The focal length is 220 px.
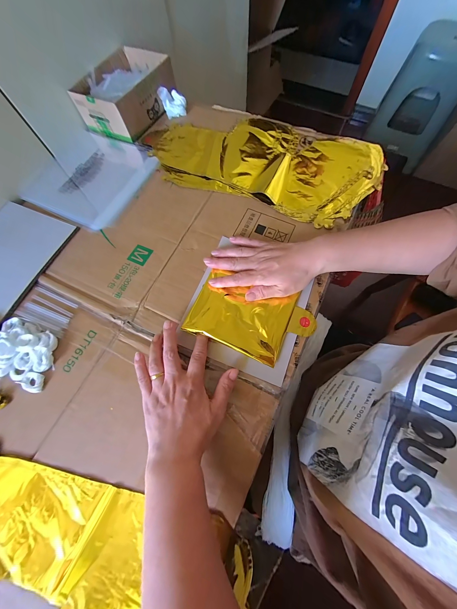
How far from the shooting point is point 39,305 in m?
0.35

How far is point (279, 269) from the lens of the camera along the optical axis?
311mm

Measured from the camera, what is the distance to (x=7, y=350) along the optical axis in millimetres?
302

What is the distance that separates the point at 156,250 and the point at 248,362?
0.24 m

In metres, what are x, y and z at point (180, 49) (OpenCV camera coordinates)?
(-0.225, -1.205, 1.049)

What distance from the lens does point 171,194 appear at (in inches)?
16.40

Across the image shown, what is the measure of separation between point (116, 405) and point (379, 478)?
0.962 feet

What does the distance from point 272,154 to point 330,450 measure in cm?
51.3

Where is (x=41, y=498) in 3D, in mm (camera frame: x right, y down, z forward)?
(-217, 225, 257)

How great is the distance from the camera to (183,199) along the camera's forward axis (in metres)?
0.41

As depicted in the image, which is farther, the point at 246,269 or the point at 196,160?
the point at 196,160

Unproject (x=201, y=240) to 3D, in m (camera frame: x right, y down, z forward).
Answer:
(-0.046, -0.110, 0.378)

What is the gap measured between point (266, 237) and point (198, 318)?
0.18 m

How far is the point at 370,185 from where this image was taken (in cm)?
42.0

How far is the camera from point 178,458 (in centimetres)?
21.9

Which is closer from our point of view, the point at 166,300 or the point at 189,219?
the point at 166,300

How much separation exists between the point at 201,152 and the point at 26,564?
0.65 metres

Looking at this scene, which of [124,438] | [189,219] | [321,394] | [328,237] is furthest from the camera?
[189,219]

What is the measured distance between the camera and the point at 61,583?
23.2 centimetres

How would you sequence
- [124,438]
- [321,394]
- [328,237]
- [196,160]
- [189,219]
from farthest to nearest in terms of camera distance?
[196,160] → [189,219] → [321,394] → [328,237] → [124,438]

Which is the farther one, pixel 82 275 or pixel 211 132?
pixel 211 132

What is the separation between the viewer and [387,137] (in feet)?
4.91

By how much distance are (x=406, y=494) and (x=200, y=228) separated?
1.301 feet
